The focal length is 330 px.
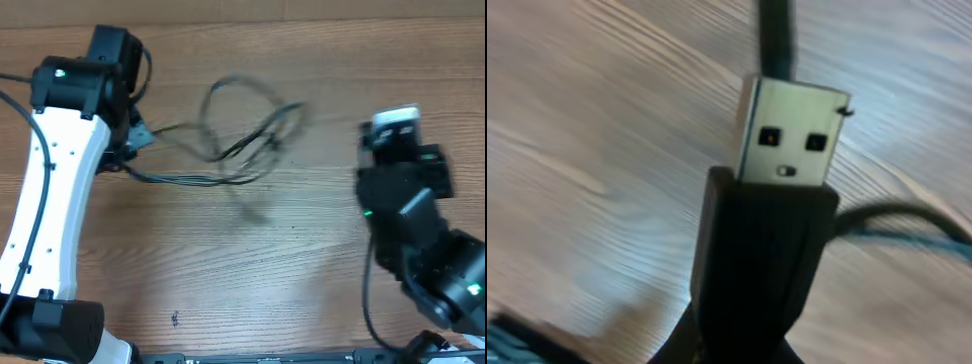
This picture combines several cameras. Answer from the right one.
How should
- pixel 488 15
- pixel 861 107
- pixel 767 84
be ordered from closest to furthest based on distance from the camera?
pixel 767 84 → pixel 861 107 → pixel 488 15

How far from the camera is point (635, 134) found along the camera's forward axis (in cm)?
32.2

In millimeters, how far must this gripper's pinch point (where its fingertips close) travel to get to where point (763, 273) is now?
27

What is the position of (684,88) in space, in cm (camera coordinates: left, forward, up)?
(4.2, 30.7, 8.7)

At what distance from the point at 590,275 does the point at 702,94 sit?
23.1cm

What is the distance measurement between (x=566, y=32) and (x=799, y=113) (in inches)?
12.54

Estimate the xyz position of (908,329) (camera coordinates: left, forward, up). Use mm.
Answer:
(-183, 332, -152)

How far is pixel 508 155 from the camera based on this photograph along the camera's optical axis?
0.342m

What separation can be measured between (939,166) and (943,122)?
3.9 centimetres

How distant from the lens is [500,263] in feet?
1.221

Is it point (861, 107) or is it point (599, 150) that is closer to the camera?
point (861, 107)

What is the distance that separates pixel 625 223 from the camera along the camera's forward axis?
13.52 inches

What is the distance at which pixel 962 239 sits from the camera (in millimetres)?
307

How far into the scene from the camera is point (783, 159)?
2.82 inches

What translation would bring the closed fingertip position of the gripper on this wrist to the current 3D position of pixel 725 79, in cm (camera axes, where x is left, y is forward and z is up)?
(0.3, 20.6, 12.8)

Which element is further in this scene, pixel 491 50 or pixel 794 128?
pixel 491 50

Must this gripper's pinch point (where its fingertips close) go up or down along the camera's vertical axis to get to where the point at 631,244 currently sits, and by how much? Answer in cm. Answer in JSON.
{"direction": "down", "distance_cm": 3.2}

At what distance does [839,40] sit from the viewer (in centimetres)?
28.4

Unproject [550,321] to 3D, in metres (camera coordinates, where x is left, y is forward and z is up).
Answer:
(0.209, 0.381, -0.162)

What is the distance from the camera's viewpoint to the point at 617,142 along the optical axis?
1.068 feet

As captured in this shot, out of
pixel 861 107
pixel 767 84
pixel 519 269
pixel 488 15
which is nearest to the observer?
pixel 767 84

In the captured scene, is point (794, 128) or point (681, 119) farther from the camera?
point (681, 119)

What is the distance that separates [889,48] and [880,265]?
0.663 feet

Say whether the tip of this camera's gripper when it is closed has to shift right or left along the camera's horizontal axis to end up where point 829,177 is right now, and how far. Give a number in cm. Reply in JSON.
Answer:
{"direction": "right", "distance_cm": 9.5}

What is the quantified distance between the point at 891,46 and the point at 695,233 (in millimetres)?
250

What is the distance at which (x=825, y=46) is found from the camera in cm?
28.6

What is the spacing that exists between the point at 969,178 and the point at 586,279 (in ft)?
1.311
